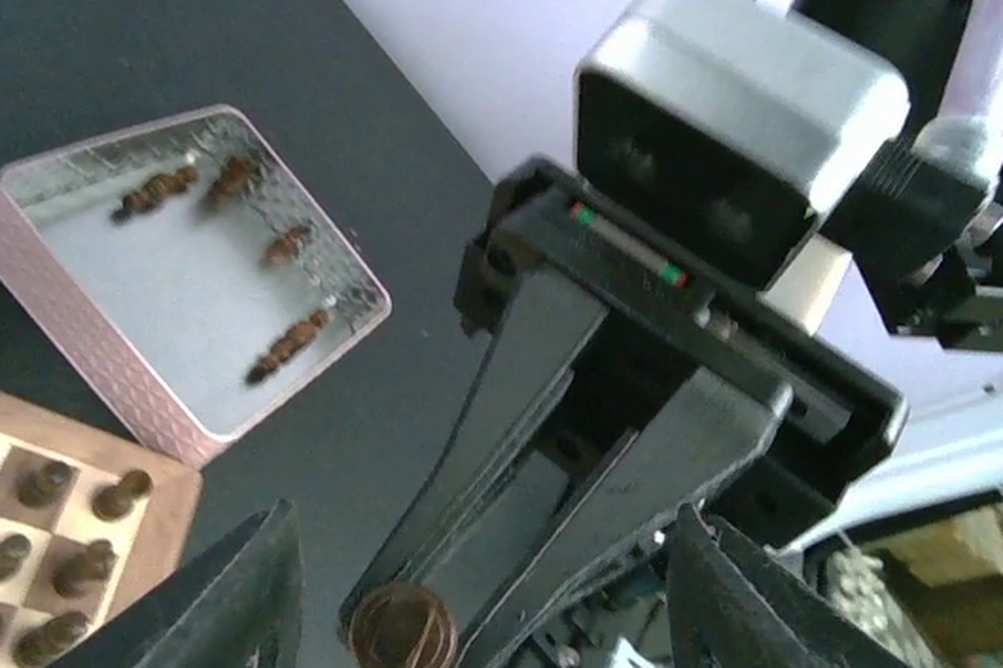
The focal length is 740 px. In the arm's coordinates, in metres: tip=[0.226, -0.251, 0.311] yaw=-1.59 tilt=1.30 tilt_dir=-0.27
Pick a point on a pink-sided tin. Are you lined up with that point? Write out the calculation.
Pink-sided tin: pixel (163, 301)
Spot straight below the gripper: (332, 628)
Error right in the picture ≈ 0.000 m
Error up in the picture ≈ 0.250 m
Picture right, in the arm's axes = (cos(yaw), sin(yaw)) = (cos(-1.59), sin(-1.59)) = (-0.019, -1.000)
Picture up, in the arm's axes = (-sin(yaw), cos(yaw)) = (1.000, -0.019)
Move = error right · picture right + error up · picture up = 0.000 · (-0.019, -1.000) + 0.250 · (1.000, -0.019) = (0.250, -0.005) m
Goal = tip + move = (0.226, -0.251) + (0.250, -0.005) = (0.476, -0.256) m
Length of the move = √(0.250² + (-0.005)²) = 0.250 m
Lined up (within 0.02 m)? 0.250 ≥ 0.02, so no
